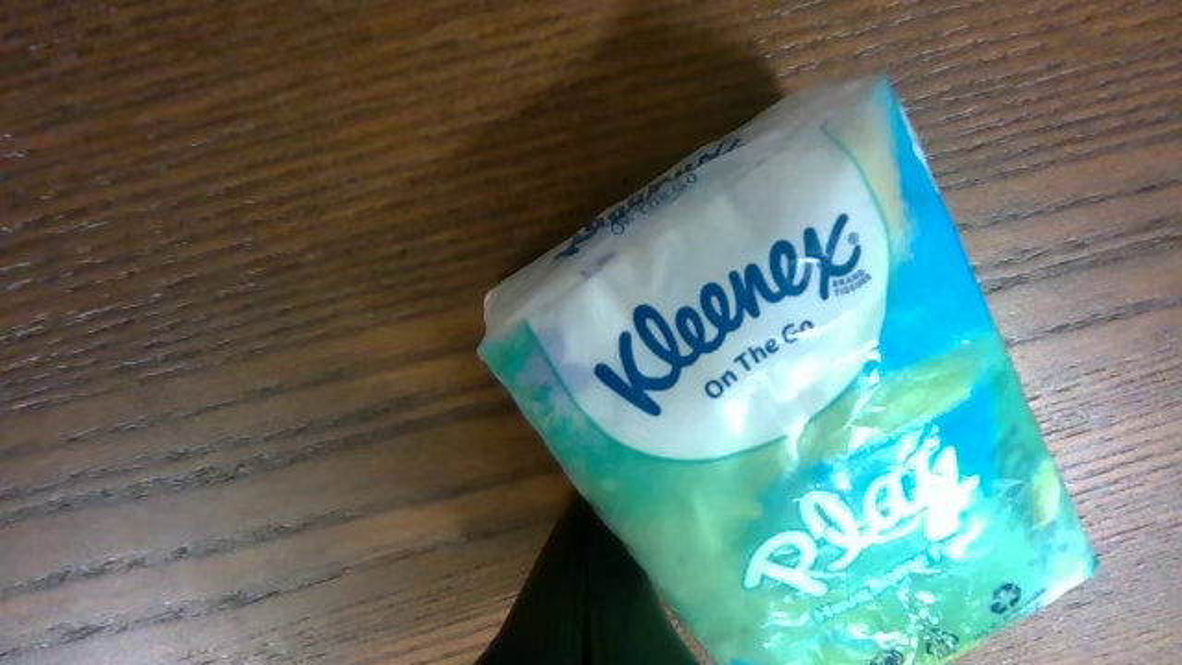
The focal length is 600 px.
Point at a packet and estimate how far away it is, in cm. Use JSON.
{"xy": [745, 350], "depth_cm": 6.3}
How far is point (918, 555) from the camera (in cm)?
7.2
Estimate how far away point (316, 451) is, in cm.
8.9
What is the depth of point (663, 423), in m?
0.065
